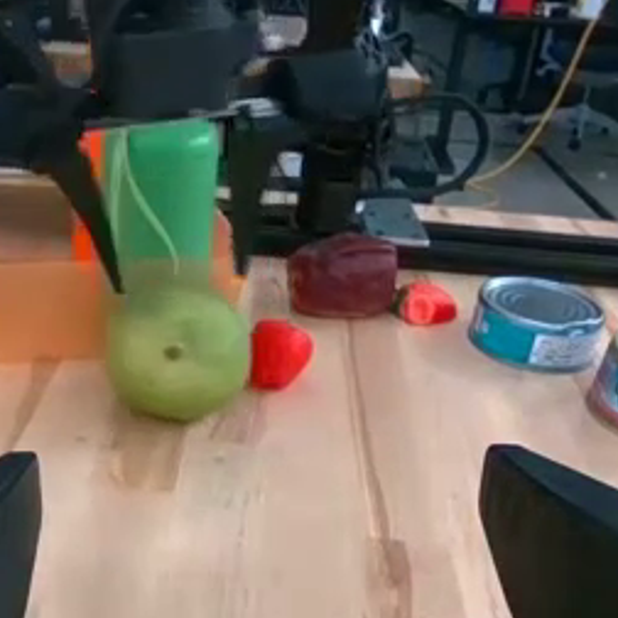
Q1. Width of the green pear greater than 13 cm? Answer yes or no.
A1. No

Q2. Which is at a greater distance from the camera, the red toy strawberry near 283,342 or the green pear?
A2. red toy strawberry

